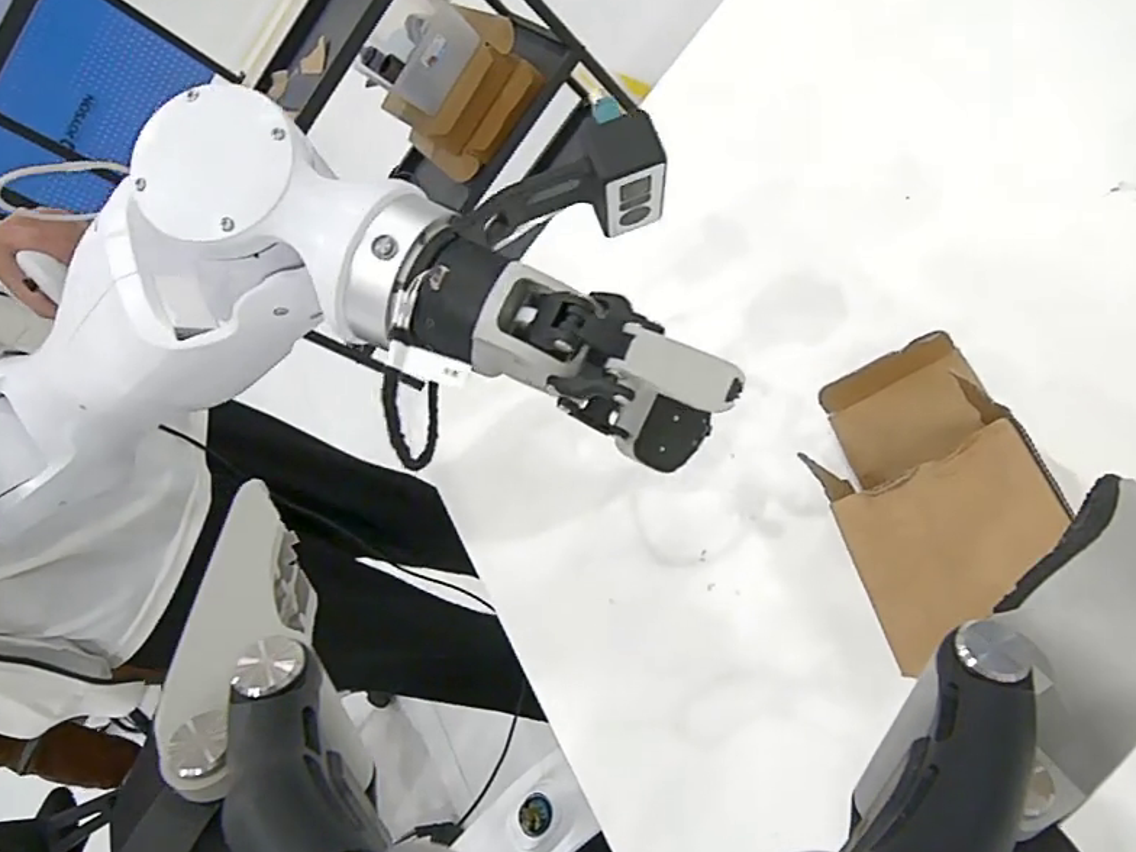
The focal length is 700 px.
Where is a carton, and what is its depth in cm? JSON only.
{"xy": [936, 538], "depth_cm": 28.3}
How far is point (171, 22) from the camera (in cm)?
352.1
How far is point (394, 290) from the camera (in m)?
0.31
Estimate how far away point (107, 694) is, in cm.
69.7
